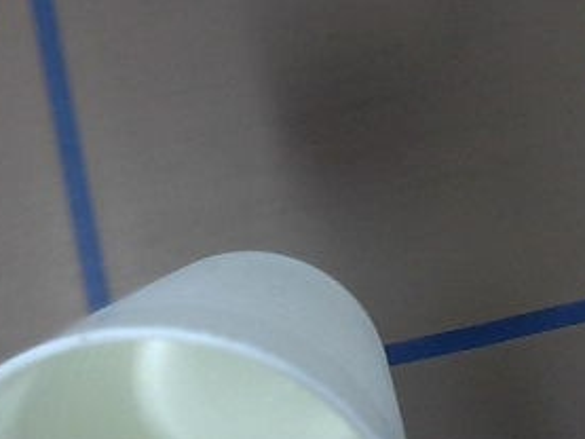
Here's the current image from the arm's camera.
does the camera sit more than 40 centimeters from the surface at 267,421 No
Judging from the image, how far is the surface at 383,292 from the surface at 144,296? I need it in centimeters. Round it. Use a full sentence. The real-world distance between the surface at 383,292 and the surface at 144,296 is approximately 26 centimeters.
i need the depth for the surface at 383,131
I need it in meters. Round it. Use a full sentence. The surface at 383,131 lies at roughly 0.43 meters from the camera.
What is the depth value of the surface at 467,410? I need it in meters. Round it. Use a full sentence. The distance from the camera to the surface at 467,410 is 0.44 meters.
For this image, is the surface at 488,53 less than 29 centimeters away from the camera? No
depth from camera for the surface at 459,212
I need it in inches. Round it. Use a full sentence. The estimated depth of the surface at 459,212 from the camera is 17 inches.
